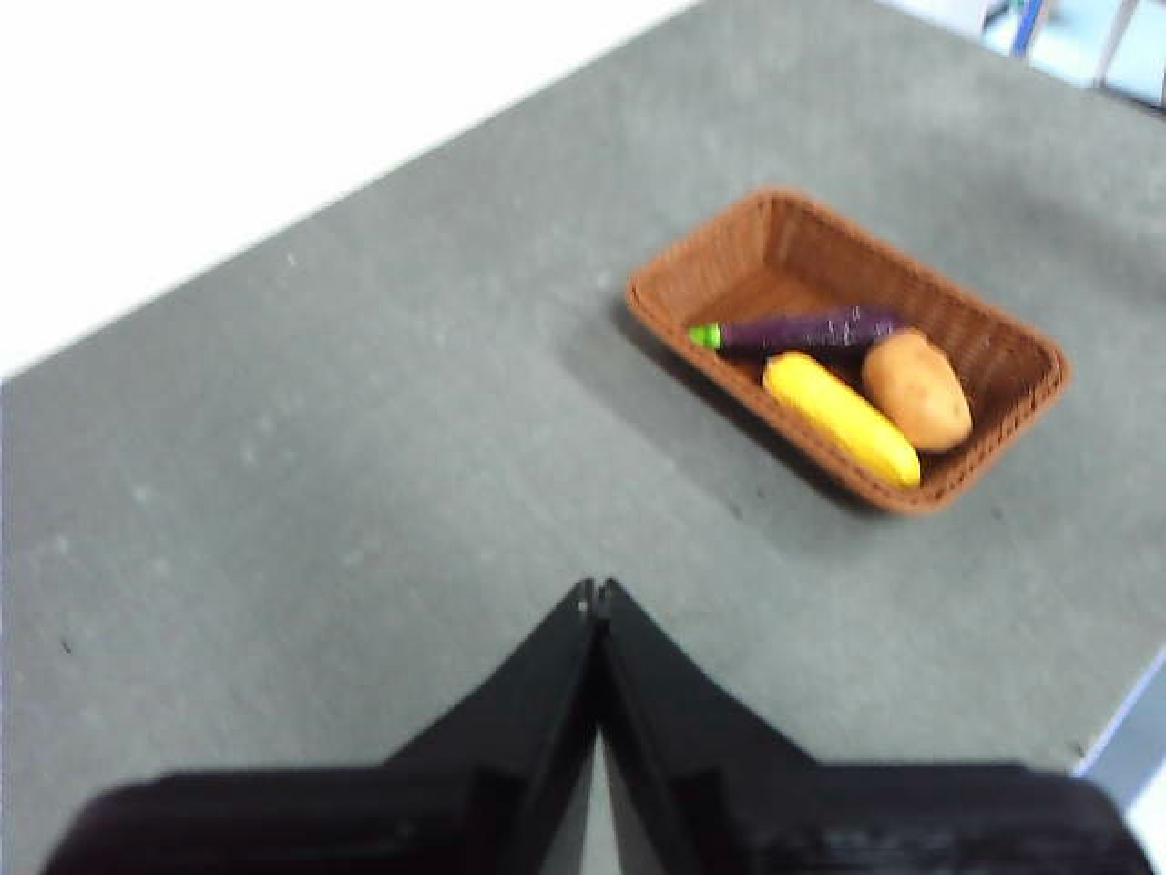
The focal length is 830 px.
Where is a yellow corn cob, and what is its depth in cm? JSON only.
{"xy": [795, 378], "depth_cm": 60.9}
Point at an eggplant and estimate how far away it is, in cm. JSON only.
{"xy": [848, 329], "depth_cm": 64.9}
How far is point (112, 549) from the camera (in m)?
0.619
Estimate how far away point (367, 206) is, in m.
0.842
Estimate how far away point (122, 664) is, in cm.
56.3
